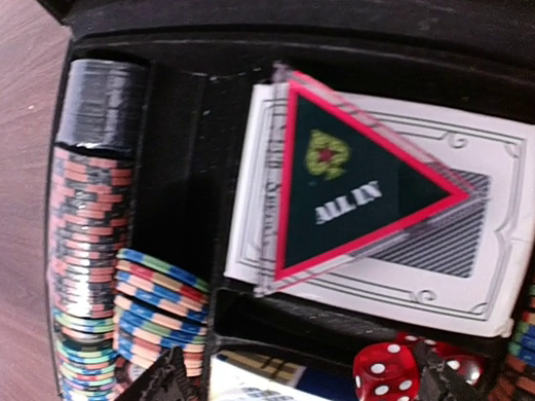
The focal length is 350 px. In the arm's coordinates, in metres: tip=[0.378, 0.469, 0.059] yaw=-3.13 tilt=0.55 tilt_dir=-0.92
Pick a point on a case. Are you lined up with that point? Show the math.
Case: at (497, 28)
Going straight down, the gripper lands at: (327, 329)
Offset right in the image ≈ 0.057 m
Offset up in the image ≈ 0.093 m
Image right, in the arm's axes = (cos(yaw), sin(yaw)) = (cos(-3.13), sin(-3.13)) = (-1.000, -0.012)
Image up, in the arm's axes = (-sin(yaw), cos(yaw)) = (0.012, -1.000)
Move = offset right × image right + offset up × image up = 0.057 × (-1.000, -0.012) + 0.093 × (0.012, -1.000) = (-0.056, -0.094) m
New position = tip + move = (0.378, 0.469) + (-0.056, -0.094) = (0.322, 0.375) m
Distance to move = √((-0.056)² + (-0.094)²) = 0.109 m
Lined up (within 0.02 m)? 0.109 ≥ 0.02, so no
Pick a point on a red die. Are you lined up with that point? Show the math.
Red die: at (385, 372)
Going straight down, the gripper lands at: (327, 329)
Offset right in the image ≈ 0.025 m
Offset up in the image ≈ 0.001 m
Image right, in the arm's axes = (cos(yaw), sin(yaw)) = (cos(-3.13), sin(-3.13)) = (-1.000, -0.012)
Image up, in the arm's axes = (-sin(yaw), cos(yaw)) = (0.012, -1.000)
Move = offset right × image right + offset up × image up = 0.025 × (-1.000, -0.012) + 0.001 × (0.012, -1.000) = (-0.025, -0.001) m
New position = tip + move = (0.378, 0.469) + (-0.025, -0.001) = (0.353, 0.468) m
Distance to move = √((-0.025)² + (-0.001)²) = 0.025 m
Lined up (within 0.02 m)? 0.025 ≥ 0.02, so no
